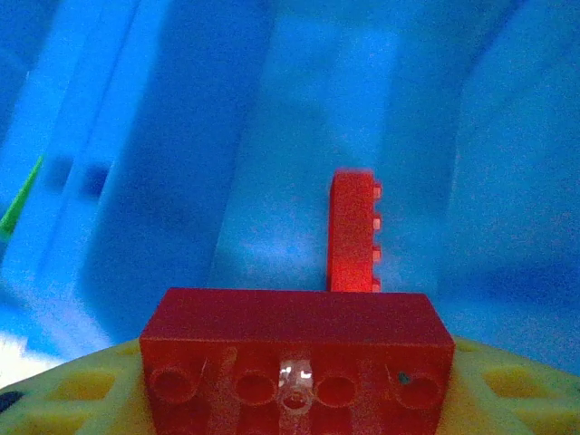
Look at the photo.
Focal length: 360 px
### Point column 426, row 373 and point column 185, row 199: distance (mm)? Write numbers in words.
One hundred fifteen millimetres.

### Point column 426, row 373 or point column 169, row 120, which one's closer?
Point column 426, row 373.

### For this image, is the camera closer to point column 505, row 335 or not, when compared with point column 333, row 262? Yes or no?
Yes.

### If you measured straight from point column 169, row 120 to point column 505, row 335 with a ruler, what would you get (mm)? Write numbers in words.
One hundred forty-three millimetres.

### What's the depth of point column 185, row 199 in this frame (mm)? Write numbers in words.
One hundred fifty-one millimetres.

